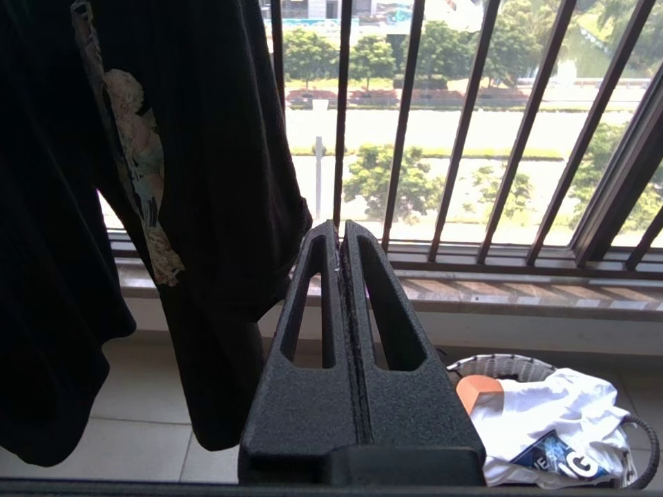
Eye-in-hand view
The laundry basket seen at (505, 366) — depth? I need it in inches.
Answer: Roughly 37.7 in
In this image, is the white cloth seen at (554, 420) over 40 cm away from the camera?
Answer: Yes
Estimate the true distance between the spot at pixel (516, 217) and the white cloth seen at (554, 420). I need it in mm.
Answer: Roughly 522 mm
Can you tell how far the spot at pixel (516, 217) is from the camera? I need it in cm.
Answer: Roughly 116.4 cm
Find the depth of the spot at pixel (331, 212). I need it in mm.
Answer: Roughly 1164 mm
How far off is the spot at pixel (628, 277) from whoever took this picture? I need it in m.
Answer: Roughly 1.262 m
